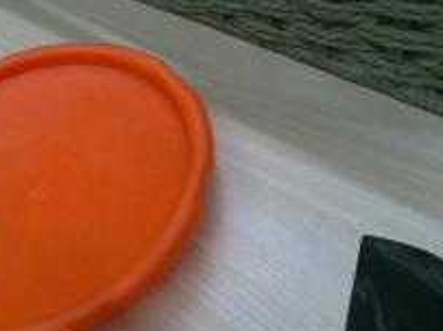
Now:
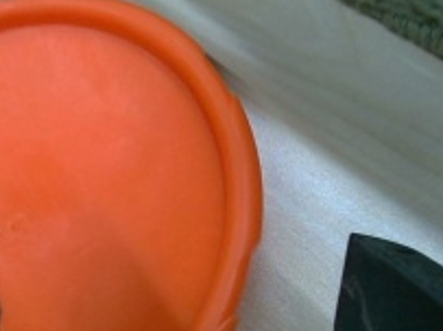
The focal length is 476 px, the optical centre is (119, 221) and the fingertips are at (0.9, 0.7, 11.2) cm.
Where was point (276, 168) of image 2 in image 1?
[222, 140]
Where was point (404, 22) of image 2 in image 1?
[298, 50]
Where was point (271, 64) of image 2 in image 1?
[215, 83]
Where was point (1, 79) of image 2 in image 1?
[22, 103]
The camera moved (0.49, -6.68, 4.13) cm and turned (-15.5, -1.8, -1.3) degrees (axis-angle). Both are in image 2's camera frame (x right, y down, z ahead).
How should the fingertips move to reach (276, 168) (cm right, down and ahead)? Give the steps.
Same point in image 1: (222, 140)
Lens distortion: small
Corrected for the turn = (222, 140) rotated by (15.5, 1.8, 1.3) degrees = (251, -1)
Disparity in y = -1 - 168 = -169 px
Pixels from centre = -1 - 221 = -222 px
Depth = (focal length * move down - pixels from centre * move ahead) / disparity = (476 * (-6.68) - (-222) * 4.13) / (-169) = (-3179.68 - (-916.86)) / (-169) = -2262.82 / (-169) = 13.4 cm
Right of the camera = (x - centre x) * depth / focal length = (276 - 119) * 13.4 / 476 = 4.4 cm
Down from the camera = (y - centre y) * depth / focal length = (168 - 221) * 13.4 / 476 = -1.5 cm
Offset = (right, down, depth) - fingertips = (4.4, -1.5, 13.4) - (0.9, 0.7, 11.2) = (3.5, -2.2, 2.2) cm
Between the fingers? no
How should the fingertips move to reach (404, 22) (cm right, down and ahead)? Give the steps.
Same point in image 1: (298, 50)
Lens distortion: small
Corrected for the turn = (298, 50) rotated by (15.5, 1.8, 1.3) degrees = (350, -114)
Disparity in y = -114 - 22 = -136 px
Pixels from centre = -114 - 221 = -335 px
Depth = (focal length * move down - pixels from centre * move ahead) / disparity = (476 * (-6.68) - (-335) * 4.13) / (-136) = (-3179.68 - (-1383.55)) / (-136) = -1796.13 / (-136) = 13.2 cm
Right of the camera = (x - centre x) * depth / focal length = (404 - 119) * 13.2 / 476 = 7.9 cm
Down from the camera = (y - centre y) * depth / focal length = (22 - 221) * 13.2 / 476 = -5.5 cm
Offset = (right, down, depth) - fingertips = (7.9, -5.5, 13.2) - (0.9, 0.7, 11.2) = (7.0, -6.2, 2.0) cm
Between the fingers? no
